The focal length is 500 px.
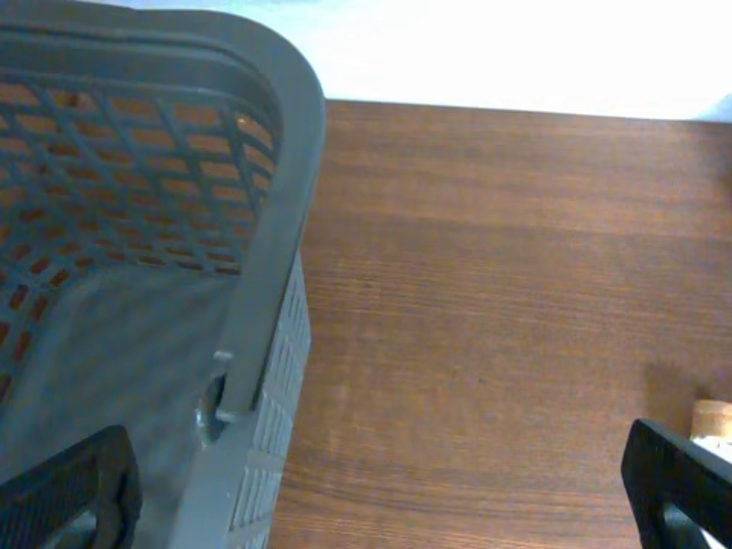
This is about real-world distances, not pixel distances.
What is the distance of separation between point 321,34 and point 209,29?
0.988 feet

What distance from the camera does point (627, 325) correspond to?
0.44m

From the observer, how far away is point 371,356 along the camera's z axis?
0.45 metres

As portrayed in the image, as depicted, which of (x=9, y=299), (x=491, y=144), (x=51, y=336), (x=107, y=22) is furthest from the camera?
(x=491, y=144)

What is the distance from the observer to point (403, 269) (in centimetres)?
48.1

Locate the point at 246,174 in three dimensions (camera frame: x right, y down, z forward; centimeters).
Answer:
(-7.0, -5.9, 29.5)

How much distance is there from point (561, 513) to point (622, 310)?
18.8cm

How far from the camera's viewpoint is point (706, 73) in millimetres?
471

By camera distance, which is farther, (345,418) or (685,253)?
(685,253)

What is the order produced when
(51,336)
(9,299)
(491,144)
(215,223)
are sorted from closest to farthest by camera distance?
(215,223), (9,299), (51,336), (491,144)

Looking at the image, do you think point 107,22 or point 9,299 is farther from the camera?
point 9,299

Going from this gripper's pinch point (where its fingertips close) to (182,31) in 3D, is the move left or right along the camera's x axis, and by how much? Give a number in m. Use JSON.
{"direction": "left", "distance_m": 0.085}

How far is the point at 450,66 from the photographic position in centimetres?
50.9

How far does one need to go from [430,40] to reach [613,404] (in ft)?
1.24

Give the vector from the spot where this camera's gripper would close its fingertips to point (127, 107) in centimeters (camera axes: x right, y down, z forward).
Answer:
(-12.8, -12.2, 16.9)

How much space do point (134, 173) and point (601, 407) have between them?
404mm

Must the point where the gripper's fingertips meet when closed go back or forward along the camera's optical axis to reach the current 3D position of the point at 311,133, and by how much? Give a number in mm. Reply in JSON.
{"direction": "forward", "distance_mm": 103}

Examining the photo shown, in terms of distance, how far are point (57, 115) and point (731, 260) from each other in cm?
55.9

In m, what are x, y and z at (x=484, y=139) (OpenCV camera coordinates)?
(0.129, -0.147, 0.535)

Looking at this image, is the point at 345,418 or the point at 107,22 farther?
the point at 345,418

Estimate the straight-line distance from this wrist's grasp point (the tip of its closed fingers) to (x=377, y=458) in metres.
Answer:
0.34

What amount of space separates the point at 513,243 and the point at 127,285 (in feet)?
1.19

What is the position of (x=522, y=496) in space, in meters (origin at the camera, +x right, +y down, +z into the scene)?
(0.126, 0.179, 0.392)

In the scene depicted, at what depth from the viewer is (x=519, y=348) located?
441 millimetres

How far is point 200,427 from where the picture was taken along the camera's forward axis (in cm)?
15.5

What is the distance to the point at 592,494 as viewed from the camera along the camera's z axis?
0.39m

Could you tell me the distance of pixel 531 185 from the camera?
1.671 feet
